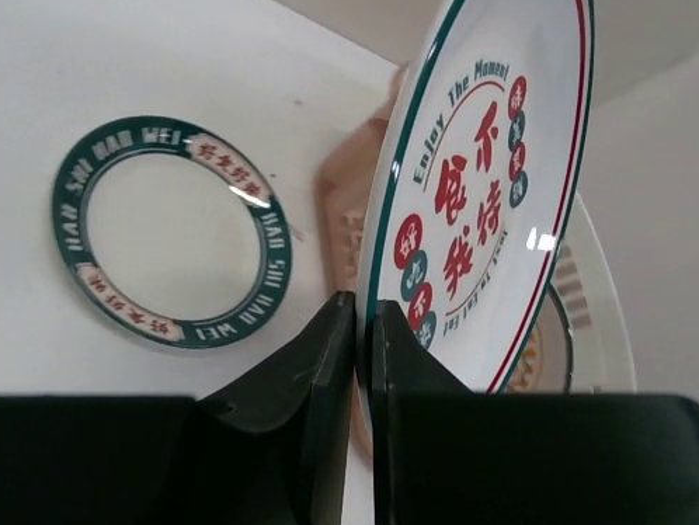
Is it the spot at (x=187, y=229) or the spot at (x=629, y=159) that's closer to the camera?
The spot at (x=187, y=229)
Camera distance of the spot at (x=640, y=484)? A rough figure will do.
Approximately 0.03 metres
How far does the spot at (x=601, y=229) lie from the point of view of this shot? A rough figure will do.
Approximately 0.95 metres
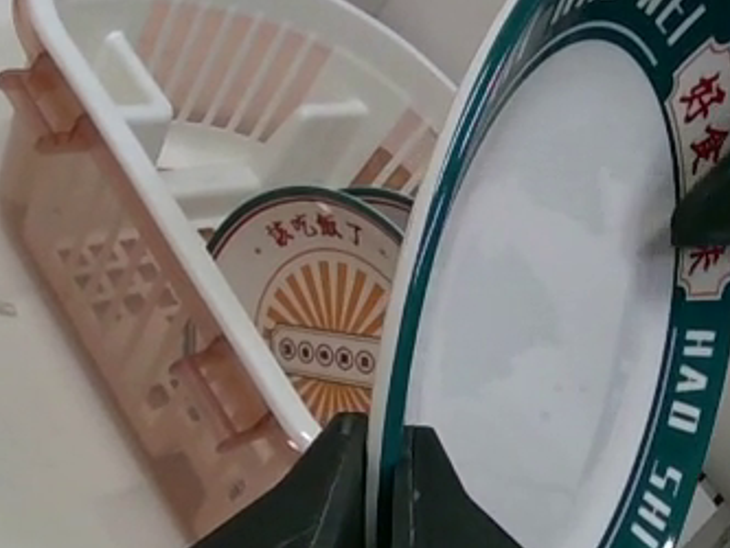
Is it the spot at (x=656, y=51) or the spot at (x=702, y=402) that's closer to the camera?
The spot at (x=656, y=51)
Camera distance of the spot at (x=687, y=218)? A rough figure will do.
Approximately 0.23 metres
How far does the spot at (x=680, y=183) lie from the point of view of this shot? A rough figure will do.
Approximately 0.25 metres
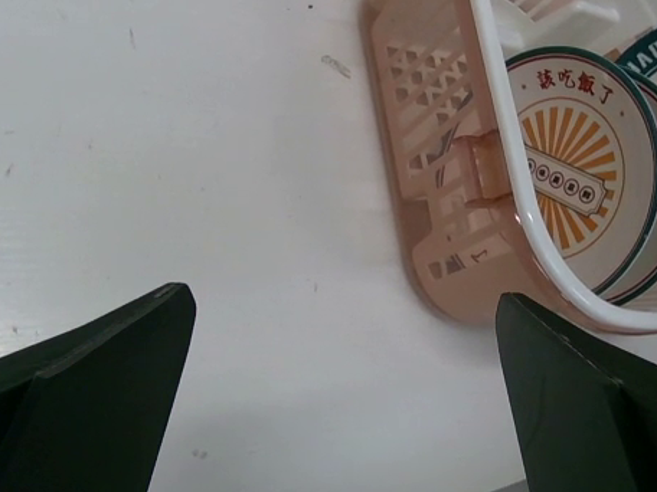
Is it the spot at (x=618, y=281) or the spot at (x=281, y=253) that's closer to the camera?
The spot at (x=618, y=281)
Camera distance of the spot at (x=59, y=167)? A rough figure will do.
Approximately 0.37 metres
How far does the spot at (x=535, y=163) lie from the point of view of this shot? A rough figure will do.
Approximately 0.43 metres
